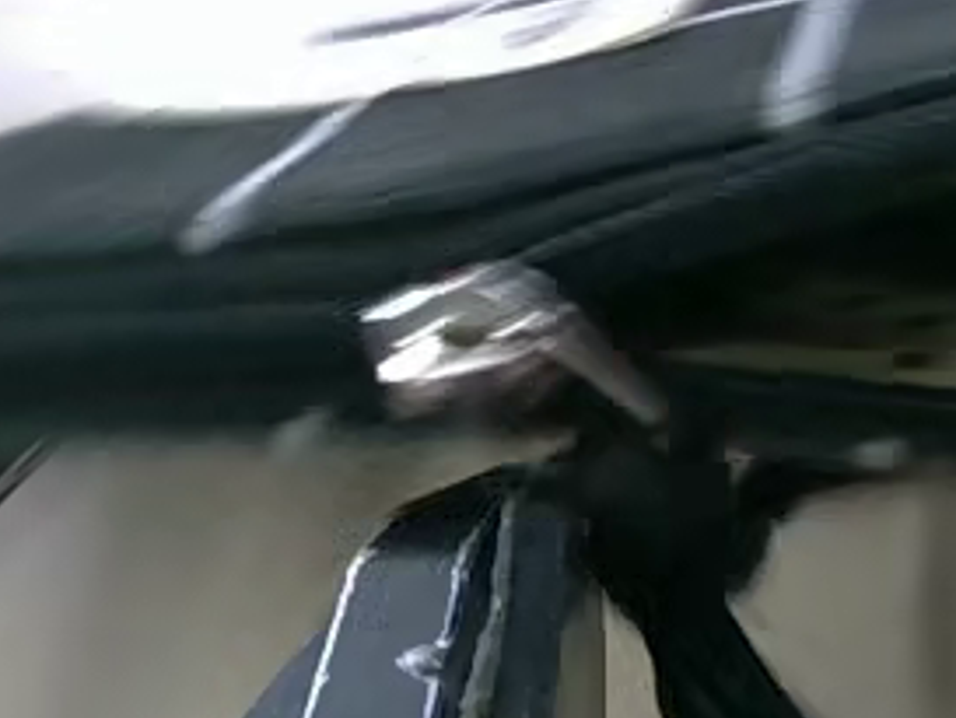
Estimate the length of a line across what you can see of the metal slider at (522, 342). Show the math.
True size: about 1.5 cm
Edges: (364, 334), (613, 348)
Size in the image = sqrt((613 - 364)^2 + (348 - 334)^2) = 249 px
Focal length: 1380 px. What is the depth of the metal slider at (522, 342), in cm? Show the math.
Depth = focal length * true size / size in the image = 1380 * 1.5 / 249 = 8.3 cm
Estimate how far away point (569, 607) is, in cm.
7.4
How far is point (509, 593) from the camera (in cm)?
7.2
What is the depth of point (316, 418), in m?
0.09
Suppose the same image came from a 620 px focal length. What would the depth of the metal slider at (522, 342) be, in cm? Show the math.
Depth = focal length * true size / size in the image = 620 * 1.5 / 249 = 3.7 cm
